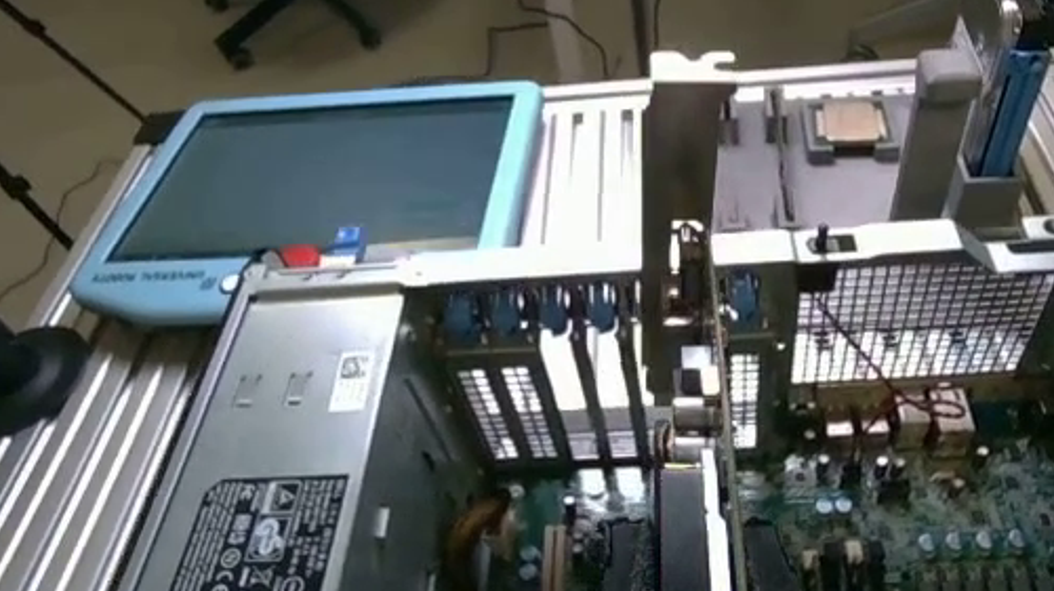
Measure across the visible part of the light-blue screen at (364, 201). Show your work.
Actual size ≈ 30.7 cm
Edge pixels: (105, 219), (525, 190)
Apparent size = √((525 - 105)² + (219 - 190)²) = 421 px
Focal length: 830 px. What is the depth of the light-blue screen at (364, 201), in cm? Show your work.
Depth = focal length × actual size / apparent size = 830 × 30.7 / 421 = 60.5 cm
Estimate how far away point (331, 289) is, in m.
0.34
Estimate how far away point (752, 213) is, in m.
0.57
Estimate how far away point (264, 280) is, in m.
0.34
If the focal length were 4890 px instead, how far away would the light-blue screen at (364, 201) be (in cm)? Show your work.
Depth = focal length × actual size / apparent size = 4890 × 30.7 / 421 = 356.6 cm
